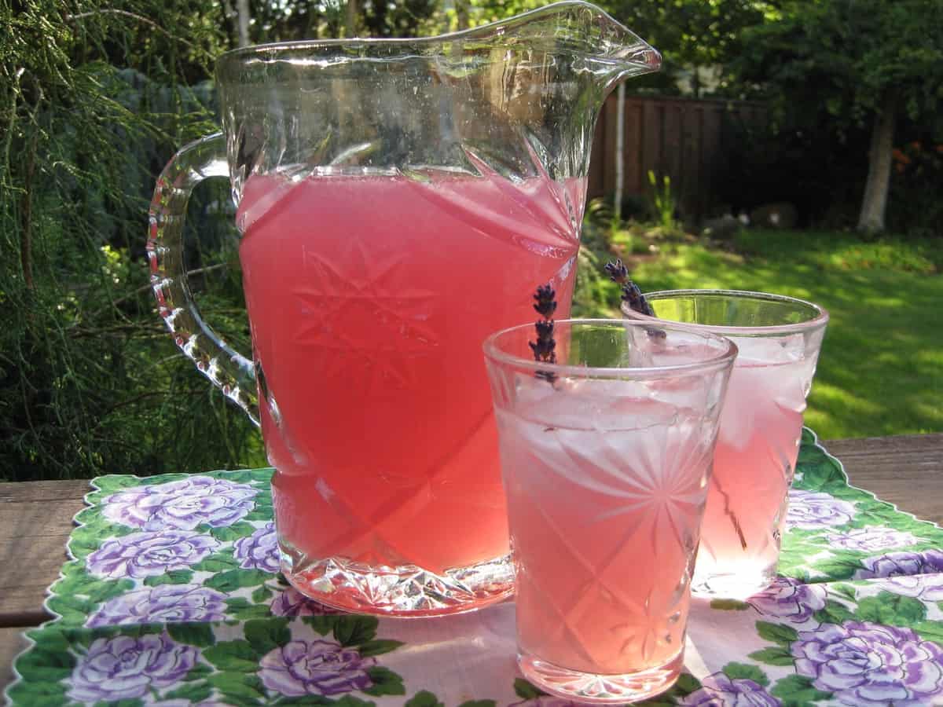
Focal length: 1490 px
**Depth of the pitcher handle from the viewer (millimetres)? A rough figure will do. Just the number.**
562

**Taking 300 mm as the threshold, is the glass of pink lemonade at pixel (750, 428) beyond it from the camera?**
yes

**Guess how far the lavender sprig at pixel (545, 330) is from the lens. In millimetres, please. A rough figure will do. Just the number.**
450

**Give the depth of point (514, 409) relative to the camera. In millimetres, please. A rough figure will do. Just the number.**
454

